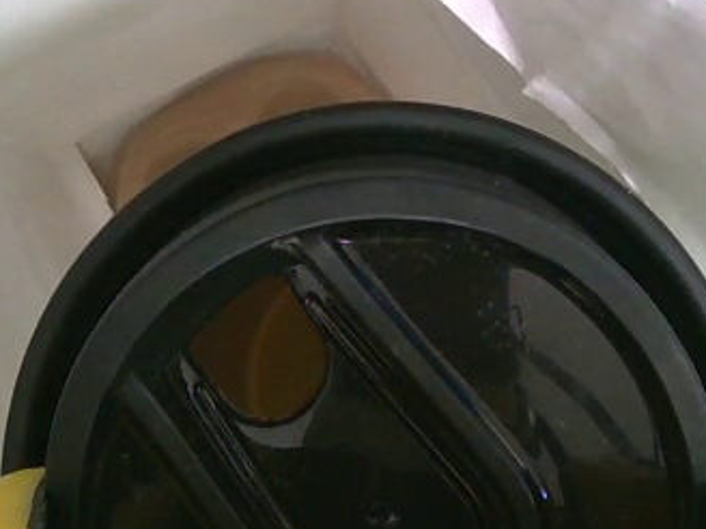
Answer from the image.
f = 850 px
dist the takeout coffee @ (386, 429) to the point at (224, 409)? Tell me briefly.
My estimate is 0.016 meters.
How far from the camera would you say the takeout coffee @ (386, 429) is? Tell me briefly.
The depth is 0.087 meters.
What is the direct line distance between the point at (52, 465) and the point at (386, 450)? Tell me briefly.
The distance is about 0.033 meters.
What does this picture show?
A close-up from above of a round, glossy black lid with a hole in it, surrounded by pale, paper-like surfaces.
Find the real distance, not the image one, between the point at (300, 340) and the point at (313, 229). Tell me briefly.
About 0.012 meters.
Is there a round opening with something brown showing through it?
Yes, there is.
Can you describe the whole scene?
A shiny black lid with a thick rim and raised diagonal ridges fills most of the view, and brown shows through a rounded hole in it. Behind it are creased whitish surfaces that look like paper, with a tan patch near the top. A bit of yellow shows at the lower left edge.
